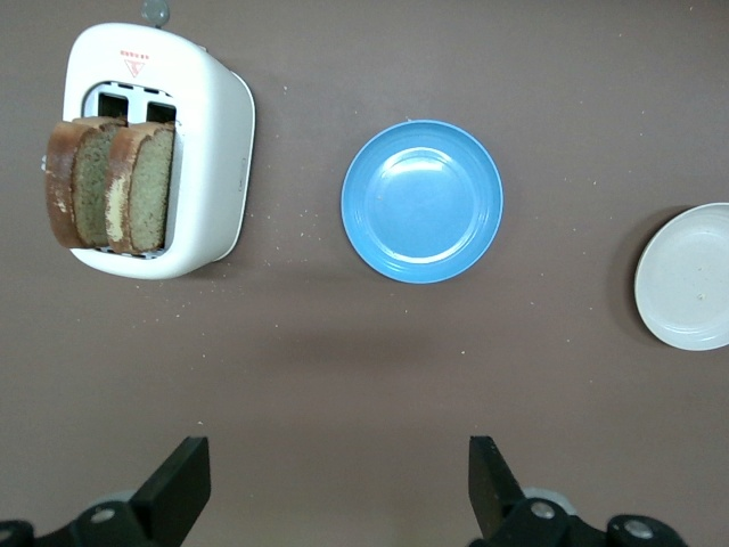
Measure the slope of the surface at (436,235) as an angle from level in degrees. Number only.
4

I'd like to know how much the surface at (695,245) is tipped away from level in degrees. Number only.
1

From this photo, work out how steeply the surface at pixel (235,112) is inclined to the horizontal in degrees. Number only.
88

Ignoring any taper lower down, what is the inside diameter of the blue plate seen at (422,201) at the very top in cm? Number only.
18.6

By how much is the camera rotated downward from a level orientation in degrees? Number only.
78

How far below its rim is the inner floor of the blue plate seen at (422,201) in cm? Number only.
1.8

